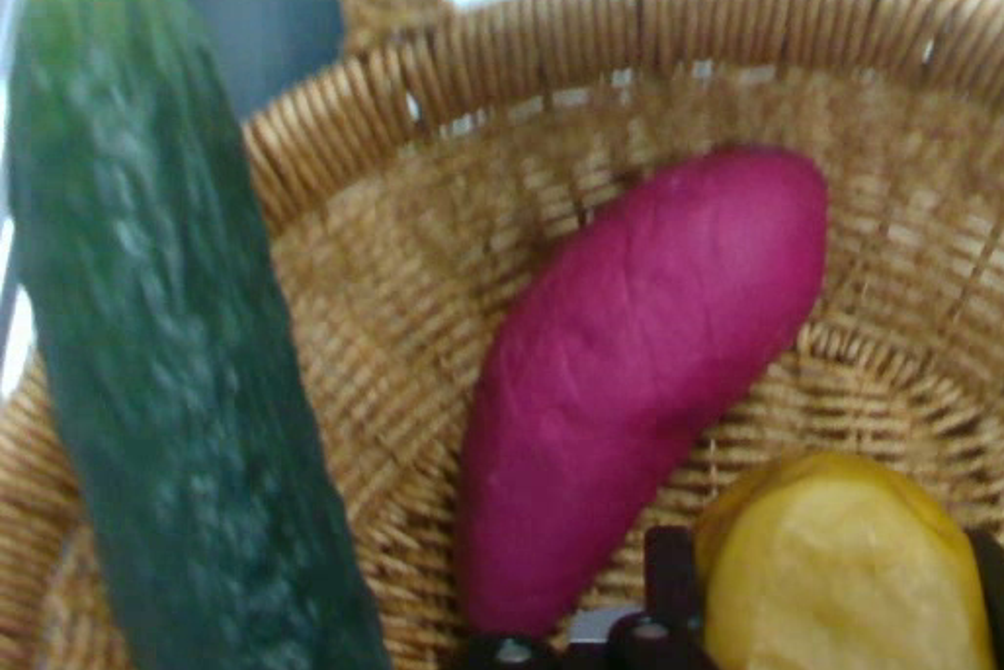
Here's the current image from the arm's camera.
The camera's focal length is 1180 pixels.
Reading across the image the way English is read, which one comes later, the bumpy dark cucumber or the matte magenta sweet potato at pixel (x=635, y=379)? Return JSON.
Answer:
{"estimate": "the matte magenta sweet potato"}
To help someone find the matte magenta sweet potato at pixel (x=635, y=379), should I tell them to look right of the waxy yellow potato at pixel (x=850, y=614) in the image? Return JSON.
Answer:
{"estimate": "no"}
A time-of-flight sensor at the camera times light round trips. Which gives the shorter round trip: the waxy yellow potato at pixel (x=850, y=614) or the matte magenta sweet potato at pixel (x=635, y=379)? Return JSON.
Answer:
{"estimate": "the waxy yellow potato"}
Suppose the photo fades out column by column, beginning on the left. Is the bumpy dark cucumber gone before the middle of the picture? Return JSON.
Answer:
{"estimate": "yes"}
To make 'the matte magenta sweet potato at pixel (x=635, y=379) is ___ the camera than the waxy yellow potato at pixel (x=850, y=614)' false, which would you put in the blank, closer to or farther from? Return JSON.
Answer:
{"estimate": "closer to"}
